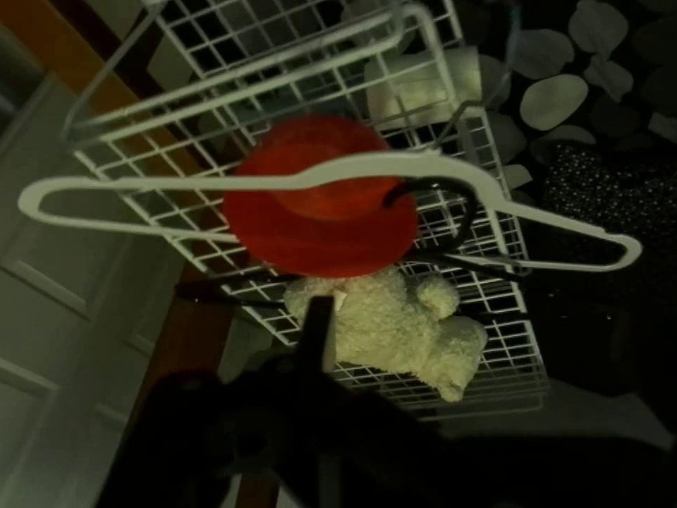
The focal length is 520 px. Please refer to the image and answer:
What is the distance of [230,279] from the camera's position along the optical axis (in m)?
0.438

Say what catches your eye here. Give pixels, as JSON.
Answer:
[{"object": "white hanger", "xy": [412, 166]}, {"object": "dark hanger", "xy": [462, 263]}]

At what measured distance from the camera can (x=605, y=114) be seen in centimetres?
68.2

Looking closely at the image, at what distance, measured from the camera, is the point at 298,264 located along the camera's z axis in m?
0.343

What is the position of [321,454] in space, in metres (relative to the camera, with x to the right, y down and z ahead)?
(-0.003, 0.037, 0.096)

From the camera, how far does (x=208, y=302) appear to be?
0.474 m

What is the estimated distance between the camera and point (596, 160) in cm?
70.5

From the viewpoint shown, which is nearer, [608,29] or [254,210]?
[254,210]

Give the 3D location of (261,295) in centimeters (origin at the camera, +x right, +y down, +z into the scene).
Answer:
(-6.9, 3.7, 47.5)

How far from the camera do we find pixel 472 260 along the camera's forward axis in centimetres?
40.9

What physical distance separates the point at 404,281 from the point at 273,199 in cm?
13.5

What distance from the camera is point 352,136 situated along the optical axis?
0.298 metres

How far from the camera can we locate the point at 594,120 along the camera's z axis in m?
0.692

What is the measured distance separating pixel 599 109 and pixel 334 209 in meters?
0.538

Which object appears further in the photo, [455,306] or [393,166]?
[455,306]

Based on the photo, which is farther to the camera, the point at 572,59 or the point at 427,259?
the point at 572,59

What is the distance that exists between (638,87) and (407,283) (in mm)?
467

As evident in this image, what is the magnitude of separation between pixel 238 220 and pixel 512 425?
125.4cm
